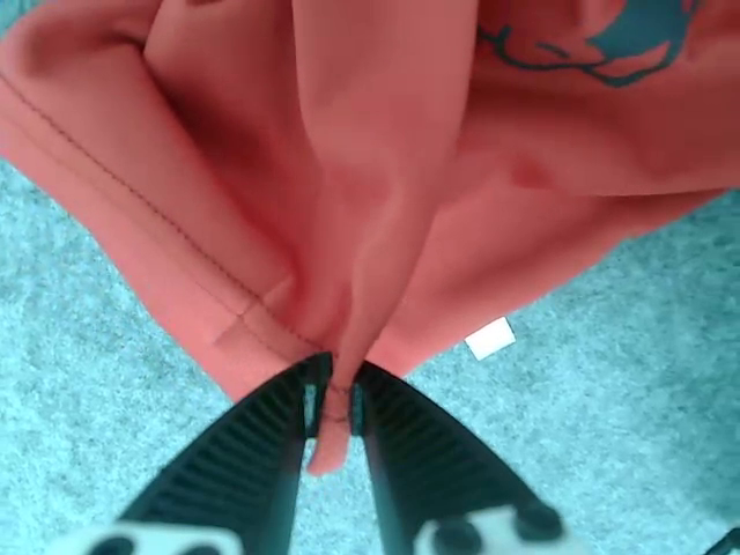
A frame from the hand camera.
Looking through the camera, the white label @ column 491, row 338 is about 17 cm away.
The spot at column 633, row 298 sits 17 cm from the camera.
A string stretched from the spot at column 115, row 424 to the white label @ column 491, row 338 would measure 14 cm.
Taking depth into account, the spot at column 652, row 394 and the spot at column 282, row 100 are 16 cm apart.
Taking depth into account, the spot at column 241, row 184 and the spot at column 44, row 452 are 13 cm apart.
